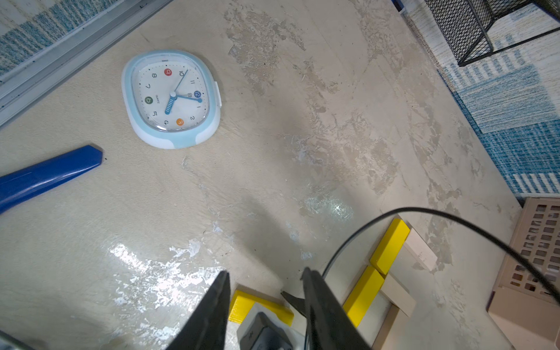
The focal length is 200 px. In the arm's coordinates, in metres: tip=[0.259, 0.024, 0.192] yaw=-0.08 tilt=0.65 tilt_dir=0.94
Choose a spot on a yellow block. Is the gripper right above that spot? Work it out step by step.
Yellow block: pixel (370, 282)
Where the gripper would land: (223, 220)
Gap right in the picture: about 0.238 m
Gap up in the picture: about -0.105 m
Picture right, in the arm's axes = (cos(yaw), sin(yaw)) = (cos(-0.08), sin(-0.08)) = (0.997, -0.080)
Picture up, in the arm's axes = (-sin(yaw), cos(yaw)) = (0.080, 0.997)
Move = gap right * picture right + gap up * picture up = 0.238 * (0.997, -0.080) + (-0.105) * (0.080, 0.997) = (0.229, -0.124) m
Target = tip + move = (0.259, 0.024) + (0.229, -0.124) = (0.488, -0.100) m
Length of the move = sqrt(0.229^2 + (-0.124)^2) = 0.260 m
Lined up (within 0.02 m)? 0.260 >= 0.02, so no
